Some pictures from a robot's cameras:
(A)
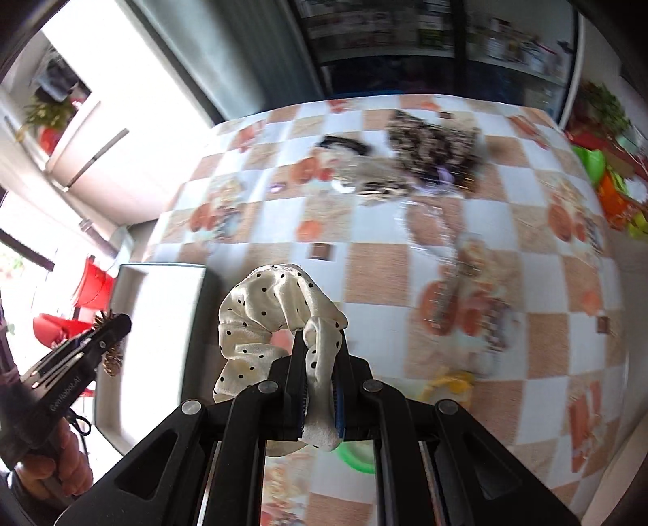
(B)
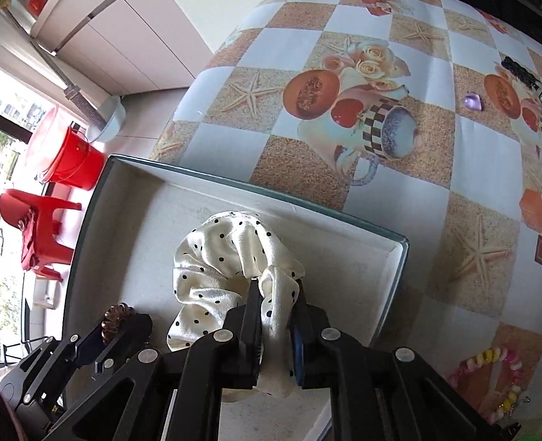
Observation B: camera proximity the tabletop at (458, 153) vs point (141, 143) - The tabletop at (458, 153).
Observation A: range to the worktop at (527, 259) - 20 cm.
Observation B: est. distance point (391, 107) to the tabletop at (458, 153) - 6 cm.
